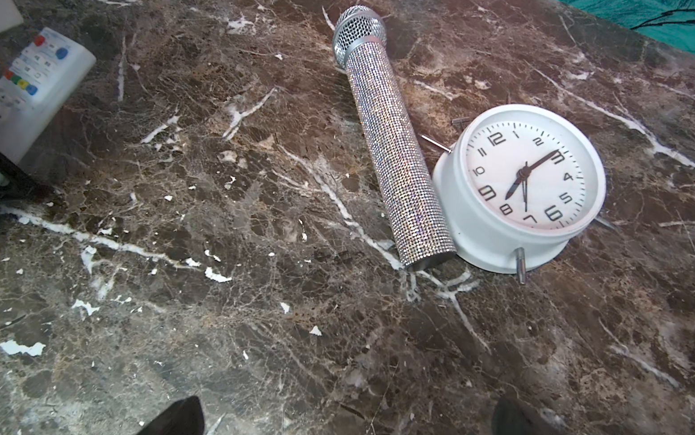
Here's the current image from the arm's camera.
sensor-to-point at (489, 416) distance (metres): 0.191
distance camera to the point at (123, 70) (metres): 0.310
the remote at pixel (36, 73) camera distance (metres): 0.231
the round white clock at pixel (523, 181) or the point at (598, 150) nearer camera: round white clock at pixel (523, 181)
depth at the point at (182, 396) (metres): 0.189
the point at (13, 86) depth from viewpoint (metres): 0.228
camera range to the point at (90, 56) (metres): 0.239
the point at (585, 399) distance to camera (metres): 0.198
